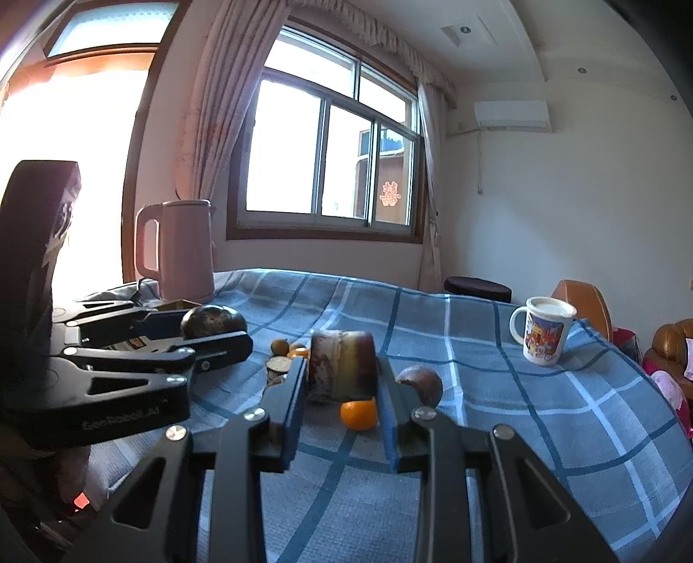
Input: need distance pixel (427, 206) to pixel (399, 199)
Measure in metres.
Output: around 0.299 m
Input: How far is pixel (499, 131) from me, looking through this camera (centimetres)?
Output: around 186.5 cm
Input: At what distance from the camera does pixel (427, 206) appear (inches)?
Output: around 93.4 in
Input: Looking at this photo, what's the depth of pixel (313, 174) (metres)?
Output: around 1.602 m
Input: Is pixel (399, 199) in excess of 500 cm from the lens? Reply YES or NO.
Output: NO
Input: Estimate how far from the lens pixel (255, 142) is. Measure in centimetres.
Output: around 126.5 cm
